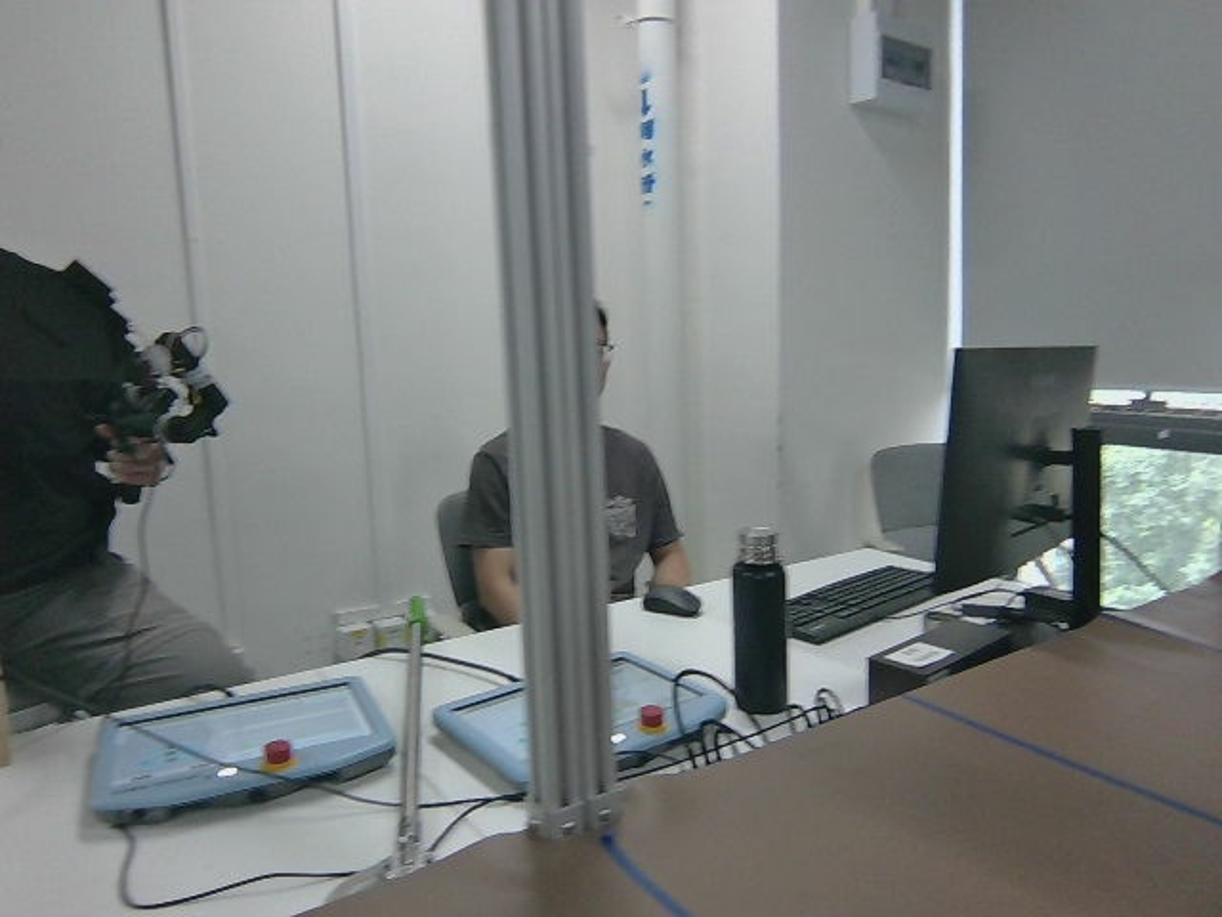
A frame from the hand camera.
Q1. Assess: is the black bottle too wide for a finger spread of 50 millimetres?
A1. yes

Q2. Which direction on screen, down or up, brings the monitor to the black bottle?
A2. down

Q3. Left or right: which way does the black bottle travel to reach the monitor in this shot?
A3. right

